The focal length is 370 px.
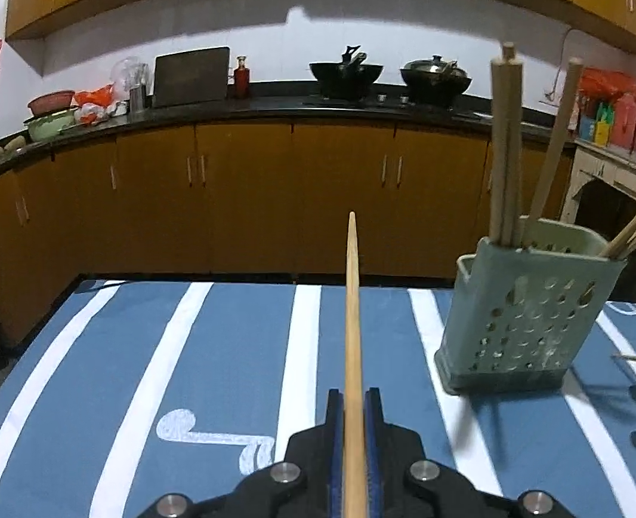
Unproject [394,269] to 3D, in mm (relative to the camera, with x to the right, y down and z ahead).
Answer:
(340, 45, 1607)

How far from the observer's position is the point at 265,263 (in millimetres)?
1615

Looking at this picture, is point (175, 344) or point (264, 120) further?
point (264, 120)

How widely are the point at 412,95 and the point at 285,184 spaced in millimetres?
716

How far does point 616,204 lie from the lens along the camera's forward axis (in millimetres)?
1324

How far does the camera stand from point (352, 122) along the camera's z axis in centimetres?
131.1

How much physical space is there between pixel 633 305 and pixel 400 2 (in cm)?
179.8

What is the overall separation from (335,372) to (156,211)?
142.6cm

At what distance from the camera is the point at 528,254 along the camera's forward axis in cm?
21.6

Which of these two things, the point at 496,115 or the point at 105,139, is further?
the point at 105,139

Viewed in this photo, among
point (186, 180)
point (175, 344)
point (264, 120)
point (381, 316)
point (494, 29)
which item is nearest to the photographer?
point (175, 344)

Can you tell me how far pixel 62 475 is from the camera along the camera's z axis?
195mm

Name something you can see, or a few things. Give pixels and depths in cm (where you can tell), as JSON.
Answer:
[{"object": "green holder", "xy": [525, 327], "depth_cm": 25.2}, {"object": "striped tablecloth", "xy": [129, 400], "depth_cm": 27.4}, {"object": "chopstick", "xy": [354, 376]}]

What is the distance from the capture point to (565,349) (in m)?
0.265

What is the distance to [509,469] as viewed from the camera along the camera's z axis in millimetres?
212

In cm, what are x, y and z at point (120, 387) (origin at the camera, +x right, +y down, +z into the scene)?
(-18.4, 10.9, 28.6)

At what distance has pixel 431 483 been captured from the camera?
0.067 metres

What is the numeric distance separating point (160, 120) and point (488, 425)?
1.499 meters
